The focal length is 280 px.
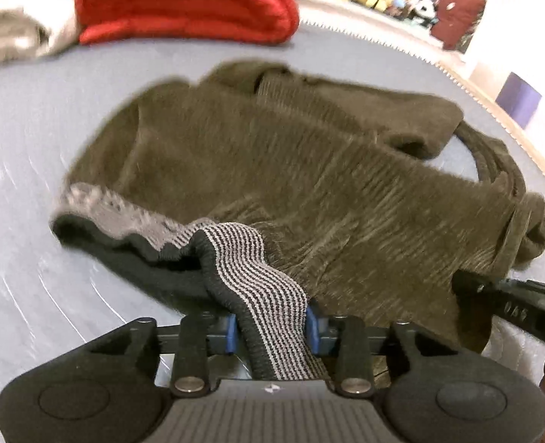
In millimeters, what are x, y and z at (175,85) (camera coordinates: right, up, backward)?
(-110, 154, -277)

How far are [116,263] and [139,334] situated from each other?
0.393 feet

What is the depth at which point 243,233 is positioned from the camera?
0.159m

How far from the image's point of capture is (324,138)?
0.242m

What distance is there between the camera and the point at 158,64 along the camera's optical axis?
17.54 inches

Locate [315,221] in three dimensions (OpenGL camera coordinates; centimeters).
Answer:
(3.5, 0.0, -22.6)

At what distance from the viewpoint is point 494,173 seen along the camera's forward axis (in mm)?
389

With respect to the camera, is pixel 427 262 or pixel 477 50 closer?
pixel 427 262

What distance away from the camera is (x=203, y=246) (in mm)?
148

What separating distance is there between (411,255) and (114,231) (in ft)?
0.764

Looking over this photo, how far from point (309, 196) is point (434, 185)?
118 mm

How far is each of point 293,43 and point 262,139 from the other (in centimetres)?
59.8

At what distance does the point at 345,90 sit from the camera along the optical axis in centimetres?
46.4

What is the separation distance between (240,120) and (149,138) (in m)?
0.090

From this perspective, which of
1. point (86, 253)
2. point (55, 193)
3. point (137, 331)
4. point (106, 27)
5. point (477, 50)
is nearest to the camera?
point (137, 331)

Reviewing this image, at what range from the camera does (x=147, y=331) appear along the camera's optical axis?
3.23 inches

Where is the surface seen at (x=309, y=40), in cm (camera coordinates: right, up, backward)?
(11.0, 55.9, -73.3)

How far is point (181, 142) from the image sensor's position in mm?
254

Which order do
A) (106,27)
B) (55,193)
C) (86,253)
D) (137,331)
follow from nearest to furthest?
(137,331) < (86,253) < (55,193) < (106,27)

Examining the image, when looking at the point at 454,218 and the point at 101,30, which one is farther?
the point at 101,30

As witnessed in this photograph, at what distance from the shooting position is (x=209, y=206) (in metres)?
0.225

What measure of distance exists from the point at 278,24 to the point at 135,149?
578 mm

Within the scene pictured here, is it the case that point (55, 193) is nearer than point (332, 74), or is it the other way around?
point (55, 193)
